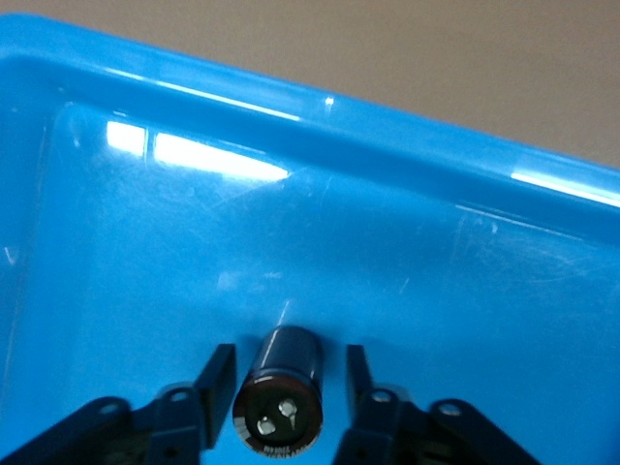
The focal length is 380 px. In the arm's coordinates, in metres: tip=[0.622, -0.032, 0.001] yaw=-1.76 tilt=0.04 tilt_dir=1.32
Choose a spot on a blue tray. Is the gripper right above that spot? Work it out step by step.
Blue tray: pixel (387, 252)
Where the gripper would land: (289, 378)
Error right in the picture ≈ 0.044 m
Error up in the picture ≈ 0.054 m
Picture right, in the arm's axes = (cos(yaw), sin(yaw)) = (cos(-1.76), sin(-1.76)) = (-0.188, -0.982)
Picture up, in the arm's axes = (-sin(yaw), cos(yaw)) = (0.982, -0.188)
Move = error right · picture right + error up · picture up = 0.044 · (-0.188, -0.982) + 0.054 · (0.982, -0.188) = (0.045, -0.053) m
Goal = tip + move = (0.622, -0.032) + (0.045, -0.053) = (0.667, -0.085) m
Distance to move = √(0.045² + (-0.053)²) = 0.070 m
Lined up (within 0.02 m)? 0.070 ≥ 0.02, so no
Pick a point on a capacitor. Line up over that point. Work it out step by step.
Capacitor: pixel (281, 393)
Where the gripper would land: (289, 378)
Error right in the picture ≈ 0.001 m
Error up in the picture ≈ 0.015 m (measured parallel to the ground, though from here the point appears below the landing spot)
Picture right, in the arm's axes = (cos(yaw), sin(yaw)) = (cos(-1.76), sin(-1.76)) = (-0.188, -0.982)
Picture up, in the arm's axes = (-sin(yaw), cos(yaw)) = (0.982, -0.188)
Move = error right · picture right + error up · picture up = 0.001 · (-0.188, -0.982) + 0.015 · (0.982, -0.188) = (0.015, -0.004) m
Goal = tip + move = (0.622, -0.032) + (0.015, -0.004) = (0.637, -0.036) m
Distance to move = √(0.015² + (-0.004)²) = 0.016 m
Lined up to begin with (within 0.02 m)? 0.016 < 0.02, so yes
